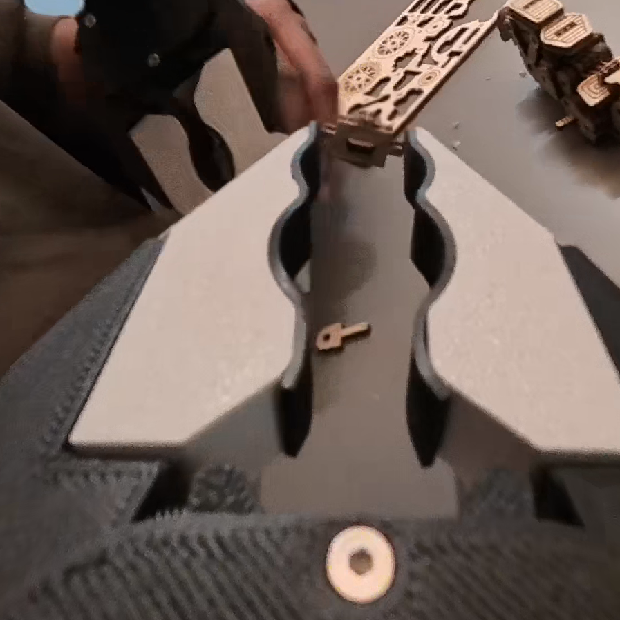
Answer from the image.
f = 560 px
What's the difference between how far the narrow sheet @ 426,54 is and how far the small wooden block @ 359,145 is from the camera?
~0.174 m
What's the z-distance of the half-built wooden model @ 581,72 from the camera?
~0.196 m
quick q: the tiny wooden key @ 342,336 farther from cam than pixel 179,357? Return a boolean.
True
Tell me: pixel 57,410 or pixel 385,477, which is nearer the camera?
Pixel 57,410
